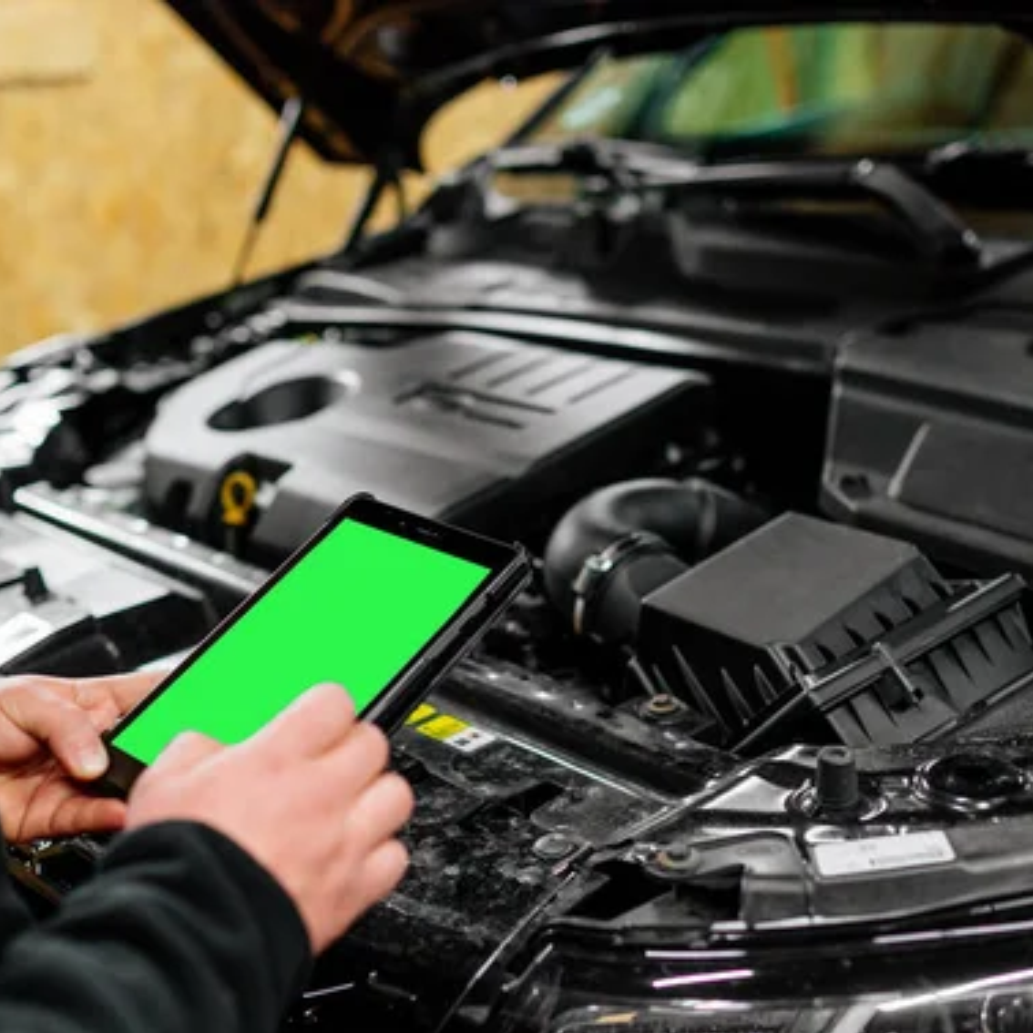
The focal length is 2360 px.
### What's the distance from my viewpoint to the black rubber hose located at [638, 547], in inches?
75.9 inches

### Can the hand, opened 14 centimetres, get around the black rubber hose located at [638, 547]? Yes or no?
yes

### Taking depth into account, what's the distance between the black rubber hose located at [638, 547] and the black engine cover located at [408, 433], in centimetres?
33.6 centimetres

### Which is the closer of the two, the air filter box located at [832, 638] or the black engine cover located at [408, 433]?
the air filter box

